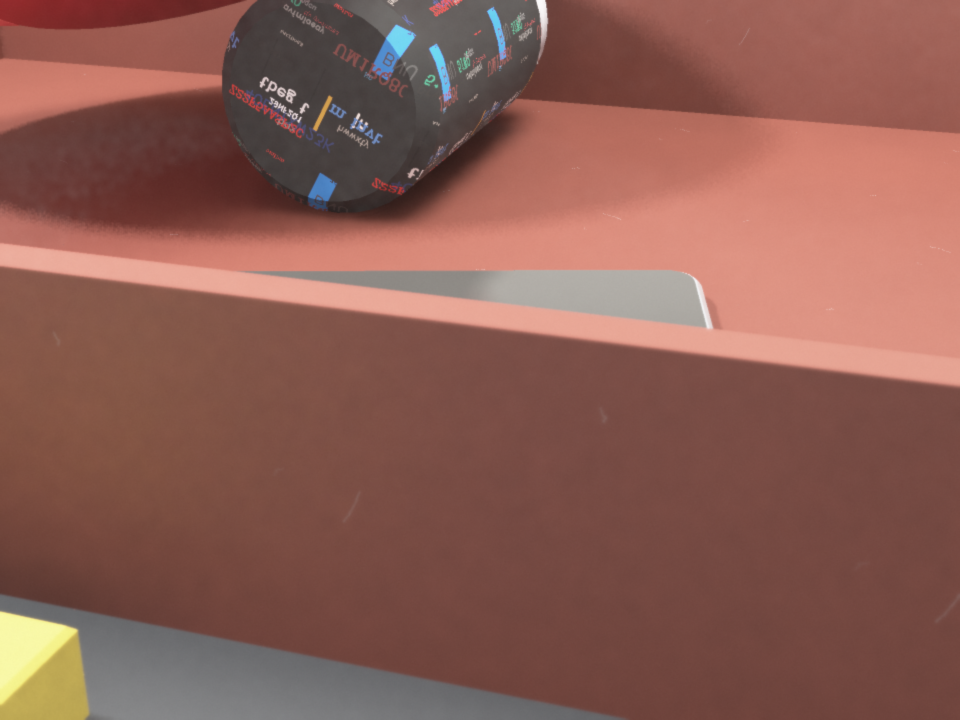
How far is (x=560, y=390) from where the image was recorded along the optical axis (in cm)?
26.9

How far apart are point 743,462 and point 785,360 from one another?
20 millimetres

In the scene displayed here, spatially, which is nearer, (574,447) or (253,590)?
(574,447)

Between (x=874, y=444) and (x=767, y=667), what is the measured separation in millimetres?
48

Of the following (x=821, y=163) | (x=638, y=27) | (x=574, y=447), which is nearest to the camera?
(x=574, y=447)

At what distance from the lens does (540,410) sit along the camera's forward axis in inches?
10.69

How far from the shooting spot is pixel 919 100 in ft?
2.02

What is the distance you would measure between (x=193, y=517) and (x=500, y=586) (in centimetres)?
6.2

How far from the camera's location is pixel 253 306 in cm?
28.3

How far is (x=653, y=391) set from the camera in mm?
263

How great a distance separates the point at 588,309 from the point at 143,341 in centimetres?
17.2

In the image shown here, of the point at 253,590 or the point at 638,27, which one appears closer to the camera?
the point at 253,590

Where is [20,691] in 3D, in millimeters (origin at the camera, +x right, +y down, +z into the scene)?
(-78, 56, 271)

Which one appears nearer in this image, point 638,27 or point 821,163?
point 821,163

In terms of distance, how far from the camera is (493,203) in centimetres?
54.7

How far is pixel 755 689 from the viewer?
0.918 ft

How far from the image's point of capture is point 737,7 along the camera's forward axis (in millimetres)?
623

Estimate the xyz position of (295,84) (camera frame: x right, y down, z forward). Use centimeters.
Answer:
(-6.0, -9.0, 51.9)

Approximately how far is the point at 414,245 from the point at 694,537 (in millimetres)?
255

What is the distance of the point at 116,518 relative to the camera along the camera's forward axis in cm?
31.3

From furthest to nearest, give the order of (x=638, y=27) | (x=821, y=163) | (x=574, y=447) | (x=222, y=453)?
(x=638, y=27) → (x=821, y=163) → (x=222, y=453) → (x=574, y=447)

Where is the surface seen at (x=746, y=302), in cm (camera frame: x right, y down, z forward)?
(7.8, -1.7, 46.4)

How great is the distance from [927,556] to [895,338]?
0.19 m
